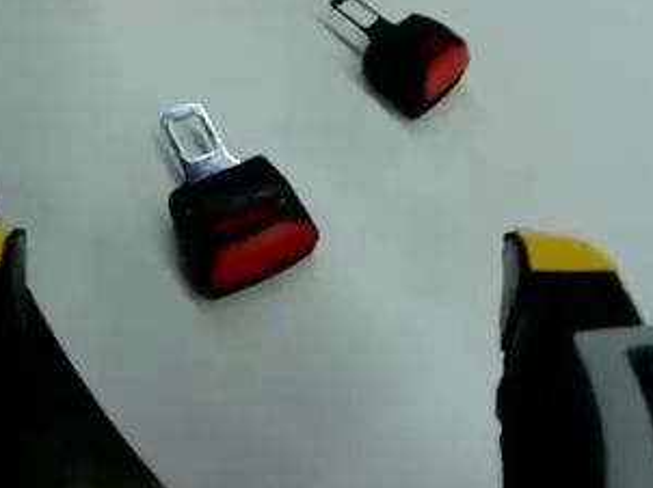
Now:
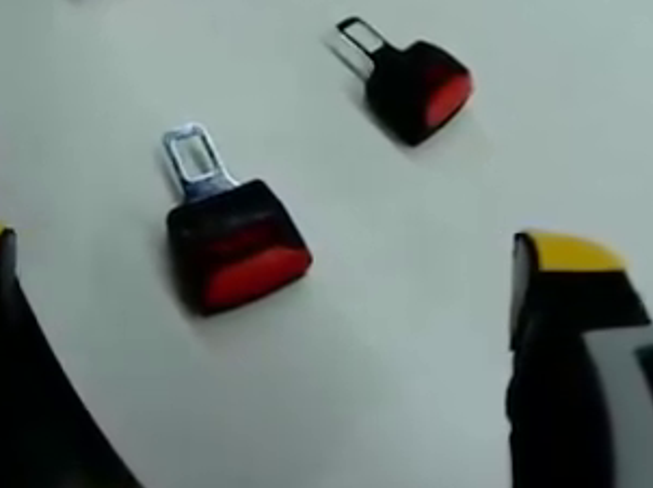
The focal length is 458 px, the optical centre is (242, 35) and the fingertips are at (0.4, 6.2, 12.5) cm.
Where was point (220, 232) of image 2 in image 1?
[224, 211]
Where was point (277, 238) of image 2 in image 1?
[282, 215]
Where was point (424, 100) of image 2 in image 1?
[422, 73]
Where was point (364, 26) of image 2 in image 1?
[357, 2]
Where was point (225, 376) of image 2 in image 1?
[234, 360]
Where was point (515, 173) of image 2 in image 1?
[513, 145]
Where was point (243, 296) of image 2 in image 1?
[250, 276]
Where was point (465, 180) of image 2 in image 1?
[464, 152]
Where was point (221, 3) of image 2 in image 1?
out of view
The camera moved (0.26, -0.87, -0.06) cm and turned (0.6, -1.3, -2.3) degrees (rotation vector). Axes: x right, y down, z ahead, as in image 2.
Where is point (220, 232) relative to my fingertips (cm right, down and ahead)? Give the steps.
In image 1: (224, 211)
Lens distortion: too large to triangulate
Estimated depth ≈ 17.0 cm
Right of the camera ≈ -0.9 cm
Down from the camera ≈ 7.8 cm
Offset = (right, down, depth) - fingertips = (-0.9, 7.8, 17.0) - (0.4, 6.2, 12.5) = (-1.3, 1.6, 4.5) cm
Would the fingertips close on that exact spot? no
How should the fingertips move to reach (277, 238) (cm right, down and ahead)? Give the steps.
In image 1: (282, 215)
Lens distortion: too large to triangulate
Estimated depth ≈ 17.0 cm
Right of the camera ≈ 1.4 cm
Down from the camera ≈ 8.1 cm
Offset = (right, down, depth) - fingertips = (1.4, 8.1, 17.0) - (0.4, 6.2, 12.5) = (1.0, 1.9, 4.5) cm
Would the fingertips close on that exact spot? no
